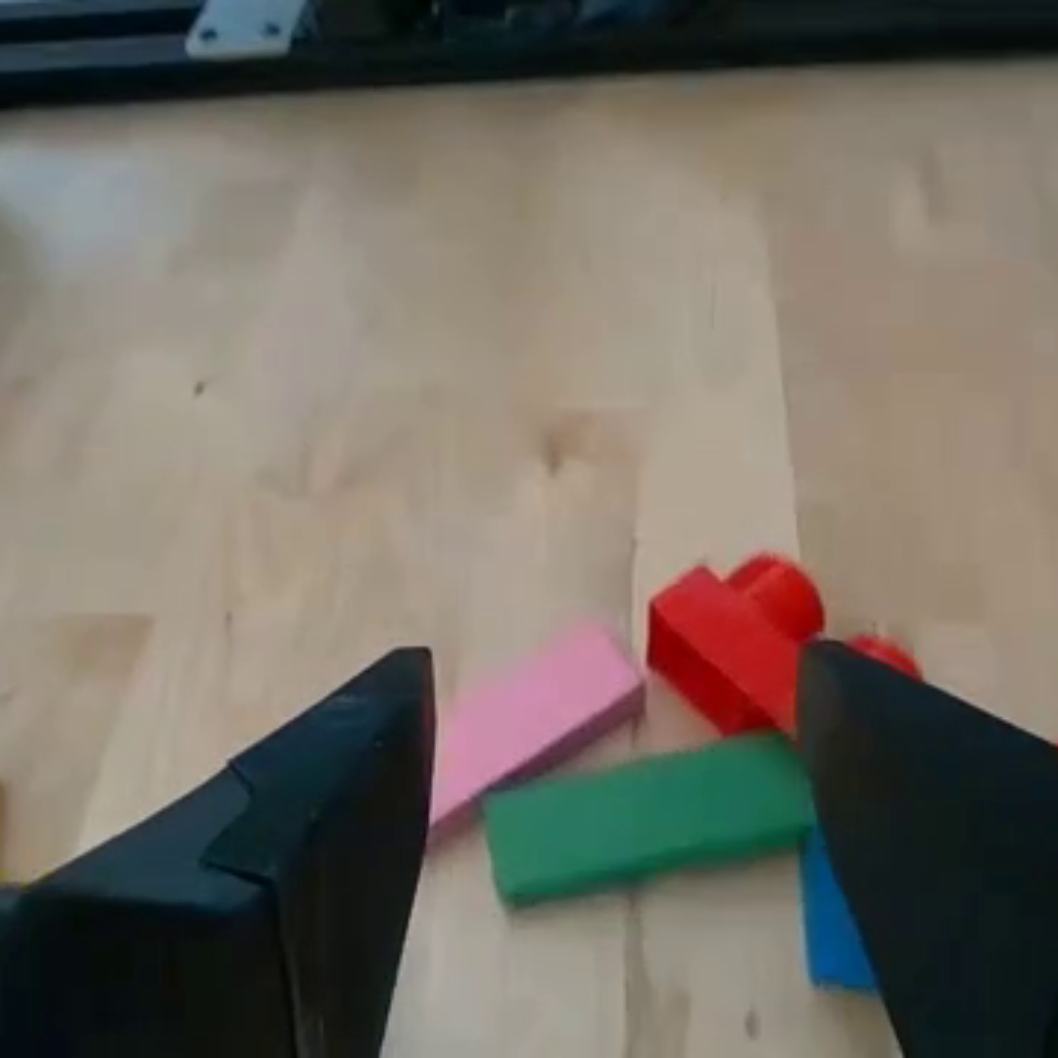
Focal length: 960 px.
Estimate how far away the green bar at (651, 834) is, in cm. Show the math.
Real span ≈ 2.6 cm
Endpoints: (636, 760), (660, 875)
Span in the image = √((660 - 636)² + (875 - 760)²) = 117 px
Distance from the camera = focal length · real span / span in the image = 960 · 2.6 / 117 = 21.3 cm
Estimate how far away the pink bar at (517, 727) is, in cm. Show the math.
Real span ≈ 2.7 cm
Endpoints: (487, 680), (544, 769)
Span in the image = √((544 - 487)² + (769 - 680)²) = 106 px
Distance from the camera = focal length · real span / span in the image = 960 · 2.7 / 106 = 24.5 cm
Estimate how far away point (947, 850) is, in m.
0.076
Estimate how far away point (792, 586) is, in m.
0.233
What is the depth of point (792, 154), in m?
0.381
